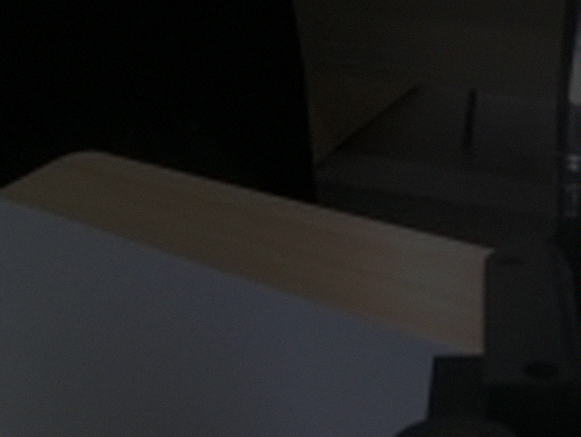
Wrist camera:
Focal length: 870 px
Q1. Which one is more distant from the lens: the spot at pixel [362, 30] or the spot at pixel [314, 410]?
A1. spot at pixel [362, 30]

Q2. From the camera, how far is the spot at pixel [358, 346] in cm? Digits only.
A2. 41.2

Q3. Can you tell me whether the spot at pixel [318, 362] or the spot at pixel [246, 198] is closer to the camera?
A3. spot at pixel [318, 362]

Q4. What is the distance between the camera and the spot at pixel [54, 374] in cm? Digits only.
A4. 45.0

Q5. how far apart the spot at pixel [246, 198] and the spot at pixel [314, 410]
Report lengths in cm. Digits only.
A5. 24.8

